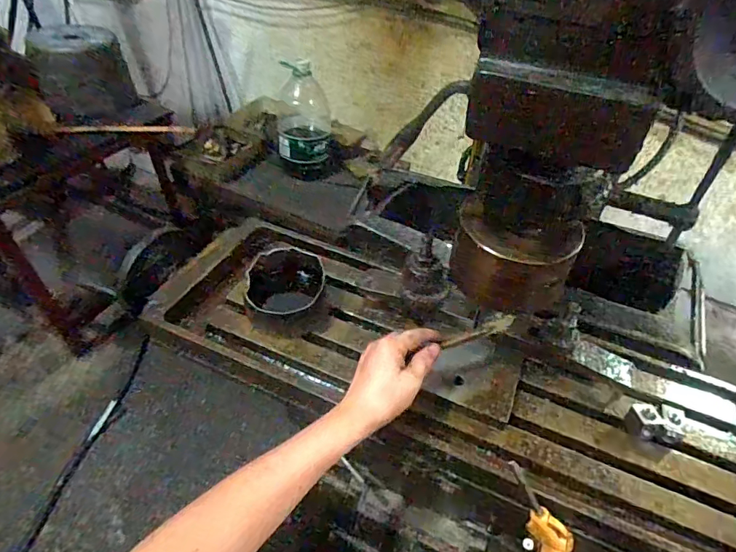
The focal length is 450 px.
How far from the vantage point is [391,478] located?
61.2 centimetres

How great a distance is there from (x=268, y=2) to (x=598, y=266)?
6.485ft

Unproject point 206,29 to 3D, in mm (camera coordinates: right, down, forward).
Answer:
(-702, -1074, 2023)

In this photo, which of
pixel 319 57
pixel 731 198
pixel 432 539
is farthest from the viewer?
pixel 319 57

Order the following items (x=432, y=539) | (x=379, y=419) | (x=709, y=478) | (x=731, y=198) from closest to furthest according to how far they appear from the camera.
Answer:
1. (x=379, y=419)
2. (x=709, y=478)
3. (x=432, y=539)
4. (x=731, y=198)

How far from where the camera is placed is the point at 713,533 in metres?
0.427

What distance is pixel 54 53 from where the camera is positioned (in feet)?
3.827

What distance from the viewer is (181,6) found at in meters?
1.978

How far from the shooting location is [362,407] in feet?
1.366

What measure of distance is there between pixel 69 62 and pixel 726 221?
1997mm

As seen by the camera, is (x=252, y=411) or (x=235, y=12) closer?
(x=252, y=411)

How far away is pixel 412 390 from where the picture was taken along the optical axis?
0.430 meters

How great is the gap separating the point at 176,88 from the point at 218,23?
344mm

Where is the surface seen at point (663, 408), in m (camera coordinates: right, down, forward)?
(0.337, 0.152, 0.501)

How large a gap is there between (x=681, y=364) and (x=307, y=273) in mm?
515

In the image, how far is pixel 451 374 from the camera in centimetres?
53.4

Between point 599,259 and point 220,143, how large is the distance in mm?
1473

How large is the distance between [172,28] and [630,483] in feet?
7.533

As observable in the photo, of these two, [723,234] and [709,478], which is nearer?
[709,478]

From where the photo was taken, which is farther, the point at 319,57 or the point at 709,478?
the point at 319,57

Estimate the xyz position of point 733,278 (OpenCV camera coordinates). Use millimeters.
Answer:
(1307, 10, 1559)

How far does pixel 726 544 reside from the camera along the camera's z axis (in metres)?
0.420

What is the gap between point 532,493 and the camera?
1.463 feet
